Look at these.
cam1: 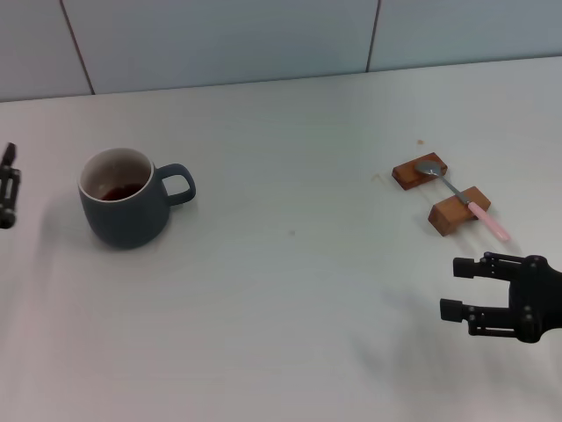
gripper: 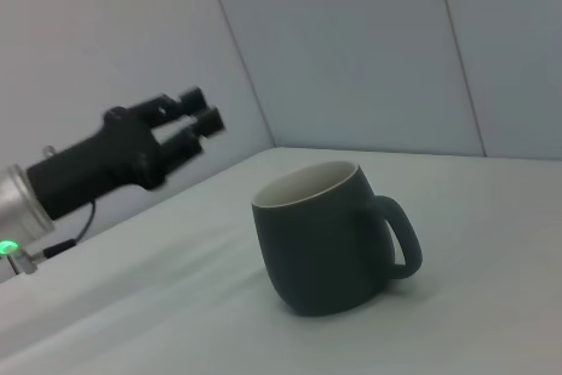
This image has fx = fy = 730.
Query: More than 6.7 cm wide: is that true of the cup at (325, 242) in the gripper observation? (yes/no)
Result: Yes.
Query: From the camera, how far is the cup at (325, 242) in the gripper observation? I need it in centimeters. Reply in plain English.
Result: Looks like 50.1 cm.
